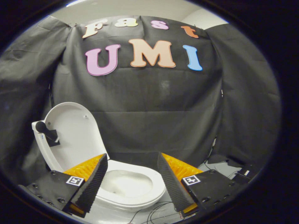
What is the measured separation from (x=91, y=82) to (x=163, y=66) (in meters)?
0.57

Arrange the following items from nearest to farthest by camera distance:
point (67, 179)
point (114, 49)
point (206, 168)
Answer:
1. point (67, 179)
2. point (114, 49)
3. point (206, 168)

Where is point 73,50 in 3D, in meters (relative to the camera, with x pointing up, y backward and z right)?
(0.688, -0.576, -0.669)

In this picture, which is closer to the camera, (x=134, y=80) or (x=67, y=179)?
(x=67, y=179)

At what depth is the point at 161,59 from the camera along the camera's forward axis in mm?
688

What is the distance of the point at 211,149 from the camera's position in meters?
0.94

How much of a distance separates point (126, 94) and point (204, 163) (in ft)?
3.72

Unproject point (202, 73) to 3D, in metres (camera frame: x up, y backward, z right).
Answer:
(0.402, -0.777, 0.495)

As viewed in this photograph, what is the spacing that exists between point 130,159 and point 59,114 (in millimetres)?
667

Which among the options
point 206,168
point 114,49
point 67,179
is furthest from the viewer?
point 206,168

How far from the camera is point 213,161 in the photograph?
0.87 meters

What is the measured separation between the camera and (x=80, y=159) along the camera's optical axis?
386mm

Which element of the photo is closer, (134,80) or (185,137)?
(134,80)

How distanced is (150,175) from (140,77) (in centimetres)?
70.6

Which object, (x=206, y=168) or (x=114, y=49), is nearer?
(x=114, y=49)

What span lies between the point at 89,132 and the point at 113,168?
0.28m

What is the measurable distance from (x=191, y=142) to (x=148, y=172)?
0.56 m

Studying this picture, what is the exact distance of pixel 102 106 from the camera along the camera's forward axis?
69.4 centimetres

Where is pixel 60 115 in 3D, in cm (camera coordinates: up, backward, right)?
(-1.0, -32.4, -39.0)

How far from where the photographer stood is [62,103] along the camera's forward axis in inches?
12.94

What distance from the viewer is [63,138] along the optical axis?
327mm

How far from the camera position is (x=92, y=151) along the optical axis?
19.37 inches

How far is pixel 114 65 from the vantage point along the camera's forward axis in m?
0.66
